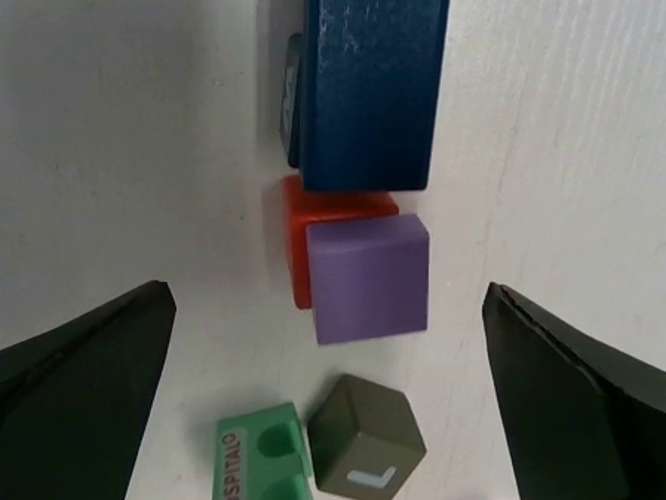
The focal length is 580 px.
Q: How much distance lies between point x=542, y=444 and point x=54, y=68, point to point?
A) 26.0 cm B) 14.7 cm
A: B) 14.7 cm
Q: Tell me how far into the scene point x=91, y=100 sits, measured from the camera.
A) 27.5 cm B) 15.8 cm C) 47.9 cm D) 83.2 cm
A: B) 15.8 cm
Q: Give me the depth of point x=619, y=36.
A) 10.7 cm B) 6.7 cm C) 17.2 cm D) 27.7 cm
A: C) 17.2 cm
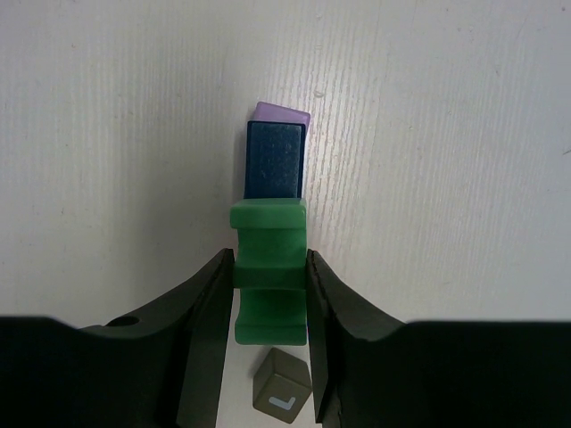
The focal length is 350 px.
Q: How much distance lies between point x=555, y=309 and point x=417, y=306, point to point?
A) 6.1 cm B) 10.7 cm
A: B) 10.7 cm
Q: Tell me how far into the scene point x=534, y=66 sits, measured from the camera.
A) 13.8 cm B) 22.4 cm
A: B) 22.4 cm
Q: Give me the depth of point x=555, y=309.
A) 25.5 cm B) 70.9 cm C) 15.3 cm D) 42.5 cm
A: A) 25.5 cm
